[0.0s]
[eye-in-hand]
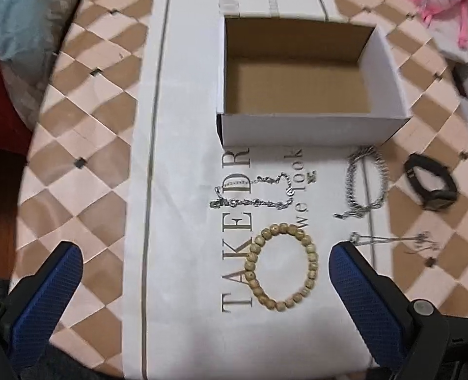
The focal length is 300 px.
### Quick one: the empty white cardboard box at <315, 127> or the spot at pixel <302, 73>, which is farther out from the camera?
The spot at pixel <302, 73> lies farther out.

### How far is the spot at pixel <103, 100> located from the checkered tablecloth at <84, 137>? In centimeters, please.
The distance is about 5.0 centimeters.

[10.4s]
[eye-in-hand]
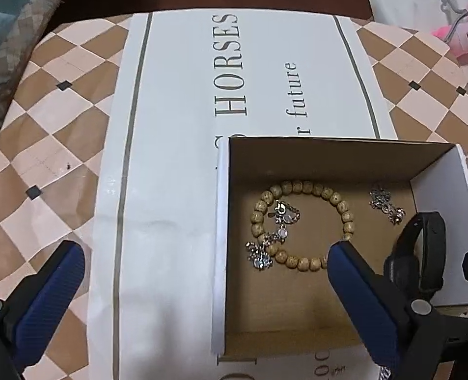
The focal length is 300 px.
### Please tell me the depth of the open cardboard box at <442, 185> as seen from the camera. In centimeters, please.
The camera is 19.5 centimeters from the open cardboard box at <442, 185>.

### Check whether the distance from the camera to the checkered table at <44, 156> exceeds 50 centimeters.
No.

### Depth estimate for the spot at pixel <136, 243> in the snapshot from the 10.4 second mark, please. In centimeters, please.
21.6 centimeters or so.

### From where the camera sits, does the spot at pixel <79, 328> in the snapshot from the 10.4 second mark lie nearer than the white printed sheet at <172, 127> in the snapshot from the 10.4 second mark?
Yes.

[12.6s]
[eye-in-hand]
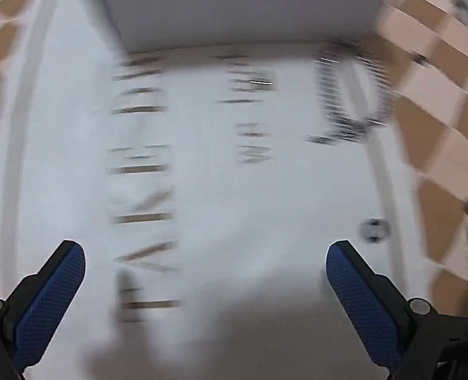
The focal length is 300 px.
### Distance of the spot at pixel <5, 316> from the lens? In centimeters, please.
About 5.9 centimeters.

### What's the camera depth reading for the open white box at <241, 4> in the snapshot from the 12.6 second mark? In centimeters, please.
It's roughly 14.7 centimeters from the lens.

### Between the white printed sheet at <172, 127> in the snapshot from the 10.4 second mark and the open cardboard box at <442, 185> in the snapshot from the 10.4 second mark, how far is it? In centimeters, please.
Somewhere around 23.0 centimeters.

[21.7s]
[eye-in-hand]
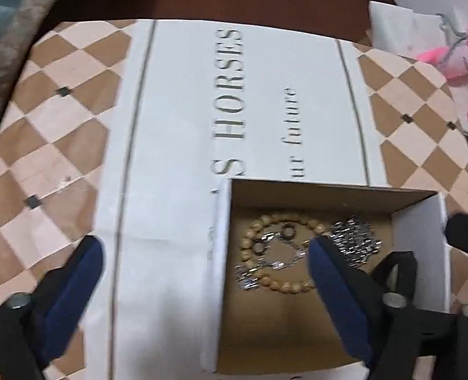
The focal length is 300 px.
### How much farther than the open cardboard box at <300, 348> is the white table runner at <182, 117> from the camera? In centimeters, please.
Around 5.9 centimeters deeper.

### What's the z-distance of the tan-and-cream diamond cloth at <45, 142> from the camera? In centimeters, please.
Its depth is about 24.3 centimeters.

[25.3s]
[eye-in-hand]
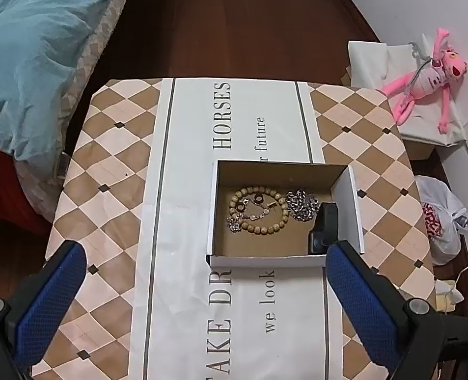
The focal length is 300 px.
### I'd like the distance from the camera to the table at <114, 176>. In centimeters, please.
About 42.5 centimeters from the camera.

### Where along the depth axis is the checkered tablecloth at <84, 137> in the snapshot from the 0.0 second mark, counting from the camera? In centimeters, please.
Maybe 30.7 centimeters.

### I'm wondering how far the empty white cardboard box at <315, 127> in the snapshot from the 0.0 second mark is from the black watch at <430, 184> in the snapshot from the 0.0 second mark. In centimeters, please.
Roughly 16.9 centimeters.

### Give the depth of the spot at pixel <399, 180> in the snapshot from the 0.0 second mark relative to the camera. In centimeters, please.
Looks like 30.0 centimeters.

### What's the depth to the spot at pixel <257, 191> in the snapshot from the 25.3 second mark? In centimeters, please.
42.2 centimeters from the camera.

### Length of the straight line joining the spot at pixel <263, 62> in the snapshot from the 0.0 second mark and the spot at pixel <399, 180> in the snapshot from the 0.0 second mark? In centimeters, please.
I'd say 20.8 centimeters.

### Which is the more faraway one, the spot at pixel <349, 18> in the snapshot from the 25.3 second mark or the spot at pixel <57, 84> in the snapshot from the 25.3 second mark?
Probably the spot at pixel <349, 18> in the snapshot from the 25.3 second mark.

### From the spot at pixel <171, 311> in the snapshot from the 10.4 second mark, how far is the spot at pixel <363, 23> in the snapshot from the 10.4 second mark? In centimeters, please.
Just about 37.8 centimeters.

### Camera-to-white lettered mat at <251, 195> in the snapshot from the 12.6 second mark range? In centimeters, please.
15.9 centimeters.

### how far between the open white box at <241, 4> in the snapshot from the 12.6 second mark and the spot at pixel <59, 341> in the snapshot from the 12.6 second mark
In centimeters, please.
I get 21.6 centimeters.

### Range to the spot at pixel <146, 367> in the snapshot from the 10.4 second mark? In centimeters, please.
Estimated at 18.5 centimeters.

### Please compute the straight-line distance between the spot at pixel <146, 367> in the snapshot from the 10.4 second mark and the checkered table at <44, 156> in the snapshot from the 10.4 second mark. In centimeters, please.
Best guess: 19.9 centimeters.

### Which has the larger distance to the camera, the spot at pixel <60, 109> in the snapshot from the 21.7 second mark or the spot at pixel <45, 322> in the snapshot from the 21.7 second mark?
The spot at pixel <60, 109> in the snapshot from the 21.7 second mark is further.

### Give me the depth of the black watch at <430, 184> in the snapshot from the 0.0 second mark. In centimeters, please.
Roughly 29.8 centimeters.

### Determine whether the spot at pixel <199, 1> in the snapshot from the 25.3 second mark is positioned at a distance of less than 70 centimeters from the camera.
No.

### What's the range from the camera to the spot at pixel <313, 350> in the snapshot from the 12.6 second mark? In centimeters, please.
It's roughly 14.1 centimeters from the lens.

